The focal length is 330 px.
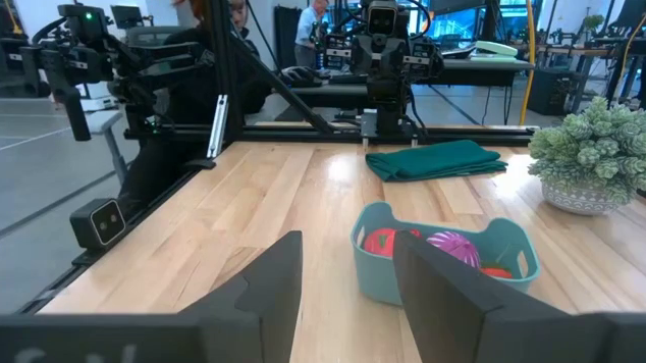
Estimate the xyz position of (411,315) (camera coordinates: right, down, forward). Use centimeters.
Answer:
(2.5, 3.8, 9.2)

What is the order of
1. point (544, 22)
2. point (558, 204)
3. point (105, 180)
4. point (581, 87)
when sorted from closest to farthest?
point (558, 204)
point (105, 180)
point (581, 87)
point (544, 22)

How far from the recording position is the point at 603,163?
0.37 meters

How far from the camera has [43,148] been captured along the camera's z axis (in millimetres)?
3540

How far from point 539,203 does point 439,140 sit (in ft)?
0.95

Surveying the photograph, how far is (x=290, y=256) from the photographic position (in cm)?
8.5

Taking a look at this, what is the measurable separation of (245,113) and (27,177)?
3132 millimetres

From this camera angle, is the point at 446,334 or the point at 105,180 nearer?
the point at 446,334

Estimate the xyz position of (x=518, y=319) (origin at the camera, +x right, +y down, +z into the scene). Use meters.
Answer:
(0.032, 0.023, 0.053)

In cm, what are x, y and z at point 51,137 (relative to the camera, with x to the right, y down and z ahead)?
(-323.4, -52.8, 387.9)

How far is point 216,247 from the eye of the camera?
392 mm

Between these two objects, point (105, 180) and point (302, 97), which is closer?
point (302, 97)

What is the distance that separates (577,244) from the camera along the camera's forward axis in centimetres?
38.6

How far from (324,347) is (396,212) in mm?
238

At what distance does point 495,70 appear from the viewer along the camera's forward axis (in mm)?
933

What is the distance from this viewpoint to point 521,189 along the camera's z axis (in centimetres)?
52.2

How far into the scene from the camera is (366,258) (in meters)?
0.28

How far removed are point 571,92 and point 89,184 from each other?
5.01m

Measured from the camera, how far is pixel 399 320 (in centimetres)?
28.7

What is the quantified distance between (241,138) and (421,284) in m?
0.75

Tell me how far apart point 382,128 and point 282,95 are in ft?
0.77

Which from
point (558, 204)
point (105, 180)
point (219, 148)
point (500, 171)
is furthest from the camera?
point (105, 180)

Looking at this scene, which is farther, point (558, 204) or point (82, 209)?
point (558, 204)
